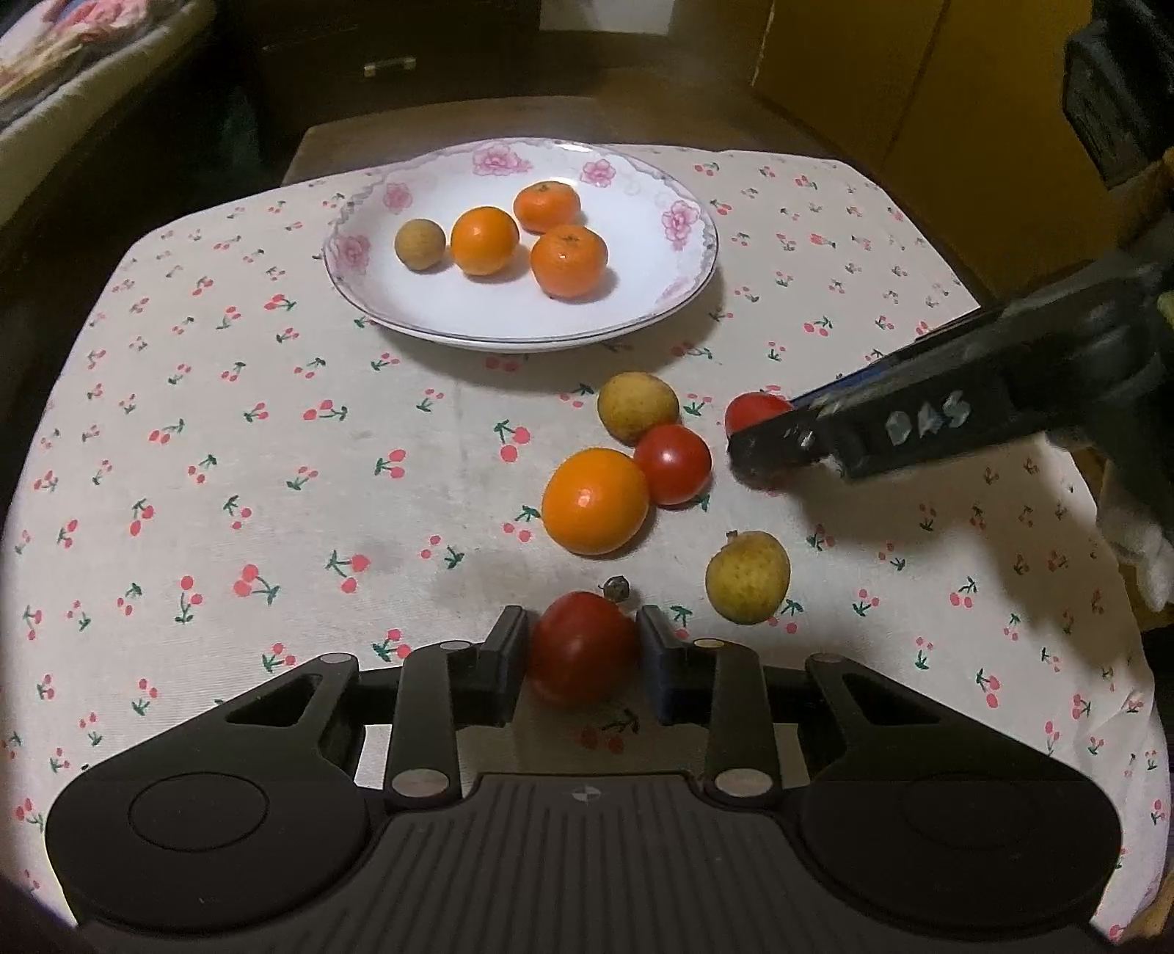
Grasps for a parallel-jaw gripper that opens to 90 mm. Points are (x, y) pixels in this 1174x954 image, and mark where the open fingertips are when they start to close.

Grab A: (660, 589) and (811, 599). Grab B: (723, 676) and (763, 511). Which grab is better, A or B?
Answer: A

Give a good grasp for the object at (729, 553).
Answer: [[690, 539], [790, 638]]

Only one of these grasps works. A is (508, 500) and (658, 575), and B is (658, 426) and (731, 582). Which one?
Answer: A

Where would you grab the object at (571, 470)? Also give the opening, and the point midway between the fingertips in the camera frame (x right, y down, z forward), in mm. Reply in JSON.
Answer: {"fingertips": [[583, 436], [590, 619]], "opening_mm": 71, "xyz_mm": [0, 9, 189]}

